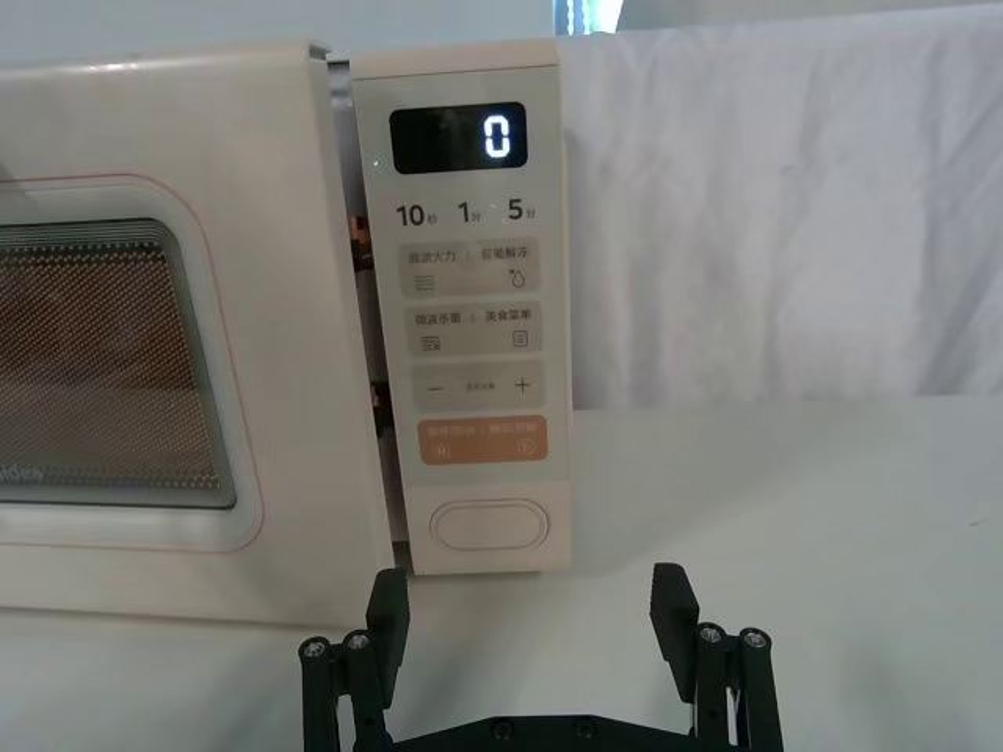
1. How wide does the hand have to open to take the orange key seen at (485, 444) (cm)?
2 cm
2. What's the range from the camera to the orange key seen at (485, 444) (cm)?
28 cm
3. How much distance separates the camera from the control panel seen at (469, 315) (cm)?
26 cm
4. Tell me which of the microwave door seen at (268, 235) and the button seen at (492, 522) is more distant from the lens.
The button
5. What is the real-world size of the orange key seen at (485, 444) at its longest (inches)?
2 in
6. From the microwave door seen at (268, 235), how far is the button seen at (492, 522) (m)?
0.17 m
